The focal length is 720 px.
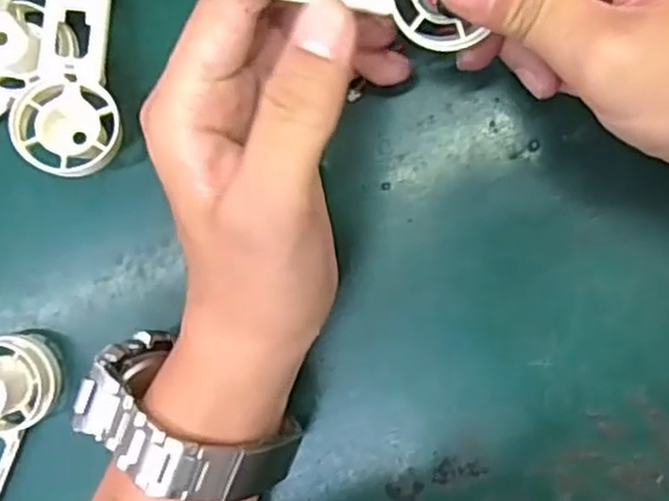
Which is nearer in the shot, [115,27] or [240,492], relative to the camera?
[240,492]

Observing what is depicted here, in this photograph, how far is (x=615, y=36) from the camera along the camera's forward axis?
0.188 meters

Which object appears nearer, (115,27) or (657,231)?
(657,231)

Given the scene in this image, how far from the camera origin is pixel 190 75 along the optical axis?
0.750ft

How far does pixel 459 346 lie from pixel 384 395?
0.125 ft

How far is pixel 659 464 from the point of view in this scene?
29.0cm

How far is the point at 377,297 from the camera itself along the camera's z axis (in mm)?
306

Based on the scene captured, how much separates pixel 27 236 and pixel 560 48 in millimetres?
248

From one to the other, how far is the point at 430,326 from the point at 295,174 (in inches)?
4.78

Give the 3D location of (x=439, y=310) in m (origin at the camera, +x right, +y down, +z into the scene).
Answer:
(0.046, 0.025, 0.303)

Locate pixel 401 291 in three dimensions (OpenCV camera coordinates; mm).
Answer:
(29, 17, 305)

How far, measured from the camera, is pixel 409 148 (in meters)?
0.298

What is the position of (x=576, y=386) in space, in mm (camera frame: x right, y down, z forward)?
(102, 57, 293)

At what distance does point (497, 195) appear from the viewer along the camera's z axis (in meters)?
0.295

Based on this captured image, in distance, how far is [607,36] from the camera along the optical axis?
0.190 metres

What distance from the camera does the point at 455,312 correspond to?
302 millimetres

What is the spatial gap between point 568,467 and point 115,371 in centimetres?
18.5

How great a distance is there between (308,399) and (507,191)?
123mm

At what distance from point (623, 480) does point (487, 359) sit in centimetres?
7.5

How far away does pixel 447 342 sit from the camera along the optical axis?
30.3cm
